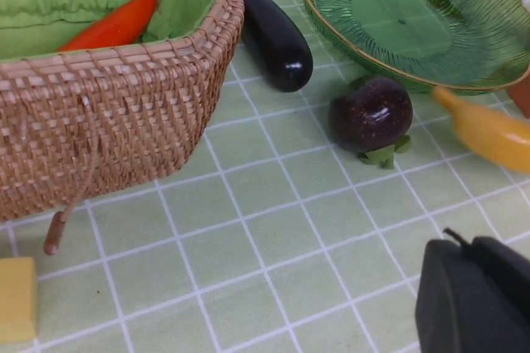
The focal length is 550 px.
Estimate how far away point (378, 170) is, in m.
0.45
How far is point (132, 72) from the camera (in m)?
0.29
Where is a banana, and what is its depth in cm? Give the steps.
Location: (514, 141)
Endpoints: (498, 165), (513, 117)
Span in pixels = sqrt((513 - 498)^2 + (165 - 117)^2) = 50 px
True span ≈ 3.5 cm
Depth = focal length * true span / span in pixels = 550 * 3.5 / 50 = 38.5 cm
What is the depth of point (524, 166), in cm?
38.9
